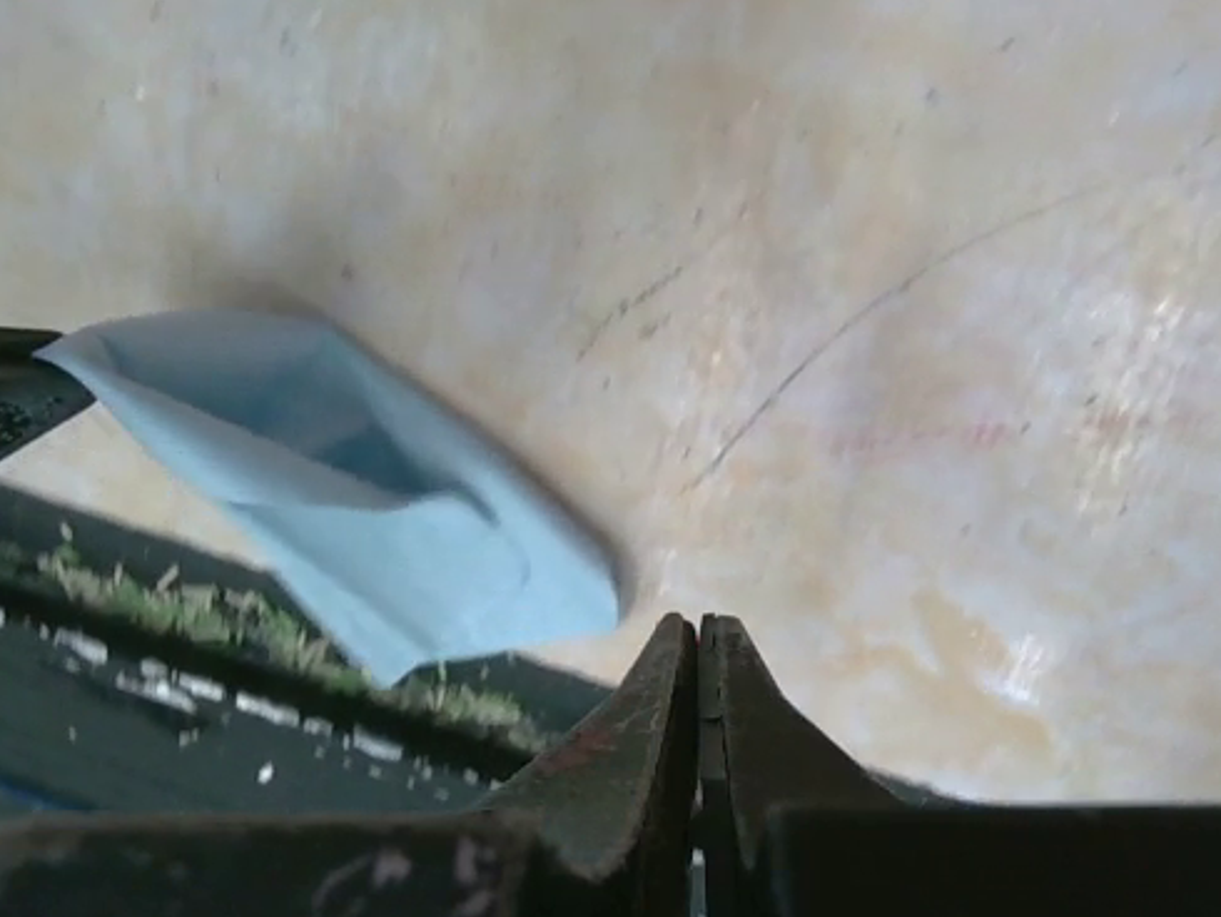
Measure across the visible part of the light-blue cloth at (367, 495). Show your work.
Actual size ≈ 11.2 cm
Opposite edges: (177, 311), (523, 646)
Apparent size = √((523 - 177)² + (646 - 311)²) = 482 px
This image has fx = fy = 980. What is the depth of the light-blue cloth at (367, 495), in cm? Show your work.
Depth = focal length · actual size / apparent size = 980 · 11.2 / 482 = 22.8 cm
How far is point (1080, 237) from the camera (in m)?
0.20
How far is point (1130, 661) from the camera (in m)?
0.23
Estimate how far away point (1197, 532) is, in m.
0.22
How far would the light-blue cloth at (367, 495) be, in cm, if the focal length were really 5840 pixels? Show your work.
Depth = focal length · actual size / apparent size = 5840 · 11.2 / 482 = 135.7 cm
